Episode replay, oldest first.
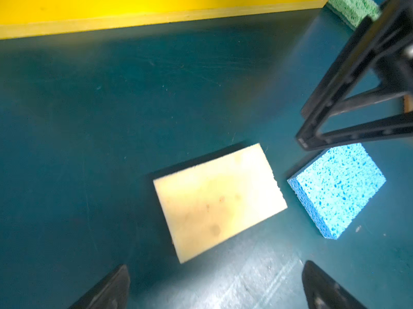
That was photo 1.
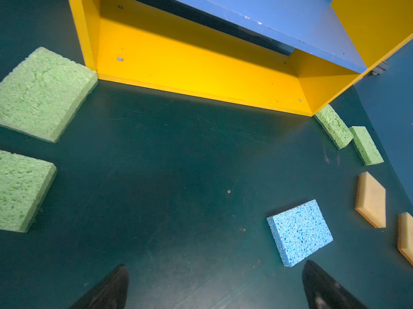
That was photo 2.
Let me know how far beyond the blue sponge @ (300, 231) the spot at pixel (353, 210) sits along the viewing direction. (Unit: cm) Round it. 10
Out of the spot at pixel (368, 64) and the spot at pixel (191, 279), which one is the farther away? spot at pixel (368, 64)
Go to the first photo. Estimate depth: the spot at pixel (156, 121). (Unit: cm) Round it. 19
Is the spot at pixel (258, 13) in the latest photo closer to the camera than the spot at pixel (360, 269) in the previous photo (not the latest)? no
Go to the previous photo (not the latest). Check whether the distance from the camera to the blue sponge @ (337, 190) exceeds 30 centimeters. no
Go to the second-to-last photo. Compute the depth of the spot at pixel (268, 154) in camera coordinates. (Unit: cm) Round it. 21
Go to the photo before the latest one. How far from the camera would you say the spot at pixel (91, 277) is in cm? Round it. 14
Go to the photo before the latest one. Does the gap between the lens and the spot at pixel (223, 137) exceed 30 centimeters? no
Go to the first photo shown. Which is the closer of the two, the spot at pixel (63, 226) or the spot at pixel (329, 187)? spot at pixel (63, 226)
